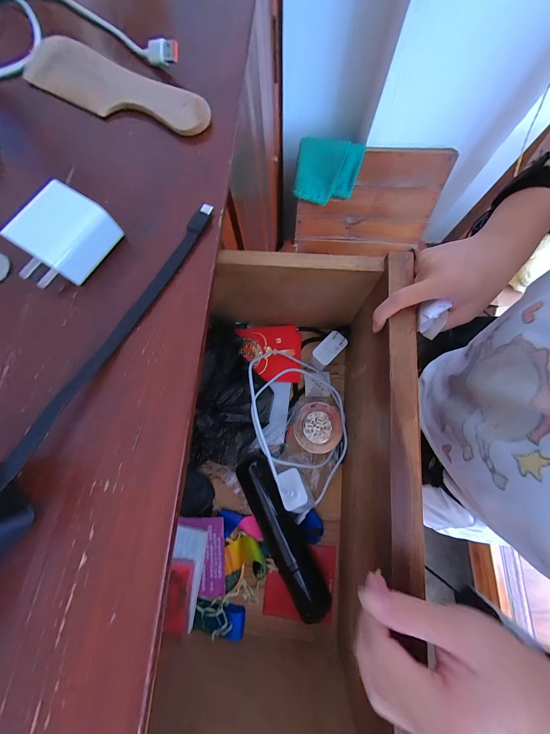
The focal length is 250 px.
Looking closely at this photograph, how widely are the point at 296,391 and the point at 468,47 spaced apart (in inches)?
31.40

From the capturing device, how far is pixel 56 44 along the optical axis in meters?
0.223

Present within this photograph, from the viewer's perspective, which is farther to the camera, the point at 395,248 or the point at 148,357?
the point at 395,248

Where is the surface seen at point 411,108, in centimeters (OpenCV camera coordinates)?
(33.7, -63.8, 62.2)

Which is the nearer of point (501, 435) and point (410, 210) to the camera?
point (501, 435)

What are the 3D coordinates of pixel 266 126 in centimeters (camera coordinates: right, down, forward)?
(-1.9, -55.8, 58.6)

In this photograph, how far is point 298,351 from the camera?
39.2cm

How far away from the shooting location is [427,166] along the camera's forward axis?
0.698 metres

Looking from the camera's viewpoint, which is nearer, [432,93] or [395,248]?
[432,93]

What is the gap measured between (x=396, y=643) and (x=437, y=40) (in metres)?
0.939

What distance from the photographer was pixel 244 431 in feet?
1.116

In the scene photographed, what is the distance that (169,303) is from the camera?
7.12 inches

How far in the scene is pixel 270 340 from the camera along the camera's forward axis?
1.298 feet

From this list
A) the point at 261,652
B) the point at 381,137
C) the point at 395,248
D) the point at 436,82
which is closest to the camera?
the point at 261,652

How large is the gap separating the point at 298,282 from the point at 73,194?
0.653 ft

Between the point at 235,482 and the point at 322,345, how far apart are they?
0.759 feet

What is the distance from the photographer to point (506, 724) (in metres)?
0.132

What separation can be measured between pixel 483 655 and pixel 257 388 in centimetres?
28.5

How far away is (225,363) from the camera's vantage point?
35.6cm

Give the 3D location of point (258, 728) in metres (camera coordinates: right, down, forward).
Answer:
(-0.015, 0.330, 0.230)

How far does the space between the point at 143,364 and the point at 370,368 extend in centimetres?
23.0

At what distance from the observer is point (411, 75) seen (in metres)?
0.565

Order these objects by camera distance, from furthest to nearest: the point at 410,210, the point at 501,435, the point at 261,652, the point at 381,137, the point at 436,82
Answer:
the point at 410,210
the point at 381,137
the point at 436,82
the point at 261,652
the point at 501,435
